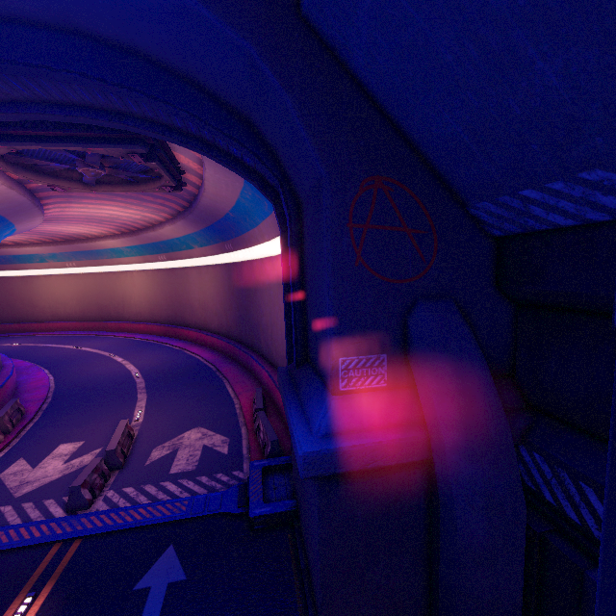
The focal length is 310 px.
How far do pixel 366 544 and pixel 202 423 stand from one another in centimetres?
1081

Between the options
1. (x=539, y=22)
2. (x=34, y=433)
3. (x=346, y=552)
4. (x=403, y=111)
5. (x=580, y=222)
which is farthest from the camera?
(x=34, y=433)

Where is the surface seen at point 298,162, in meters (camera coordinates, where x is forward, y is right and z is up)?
(5.93, -0.18, 2.81)

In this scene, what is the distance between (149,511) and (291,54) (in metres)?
11.7

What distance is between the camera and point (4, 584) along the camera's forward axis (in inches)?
281

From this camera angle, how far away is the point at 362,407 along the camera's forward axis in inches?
215

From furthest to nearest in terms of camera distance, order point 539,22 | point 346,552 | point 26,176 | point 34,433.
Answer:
point 34,433, point 26,176, point 346,552, point 539,22

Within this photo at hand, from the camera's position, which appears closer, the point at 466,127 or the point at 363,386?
the point at 466,127

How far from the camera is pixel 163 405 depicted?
16.7 meters

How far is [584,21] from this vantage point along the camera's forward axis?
2.60m

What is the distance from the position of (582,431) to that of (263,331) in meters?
16.2

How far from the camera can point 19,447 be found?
13.1m

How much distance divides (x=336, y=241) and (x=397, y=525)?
204 inches

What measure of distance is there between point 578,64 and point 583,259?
2.52 metres

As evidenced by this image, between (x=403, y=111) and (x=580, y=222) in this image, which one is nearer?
(x=580, y=222)

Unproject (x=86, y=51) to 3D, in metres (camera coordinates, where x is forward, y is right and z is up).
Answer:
(6.42, -4.63, 5.35)

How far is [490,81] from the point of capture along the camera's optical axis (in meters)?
3.52

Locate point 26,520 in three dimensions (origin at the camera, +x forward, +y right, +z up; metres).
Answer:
(9.05, -8.28, -6.24)

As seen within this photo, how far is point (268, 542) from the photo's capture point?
26.1 ft

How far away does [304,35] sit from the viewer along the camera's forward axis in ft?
15.6

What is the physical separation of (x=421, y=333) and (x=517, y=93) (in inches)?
135

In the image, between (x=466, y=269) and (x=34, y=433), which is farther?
(x=34, y=433)

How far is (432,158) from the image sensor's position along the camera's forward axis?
516cm
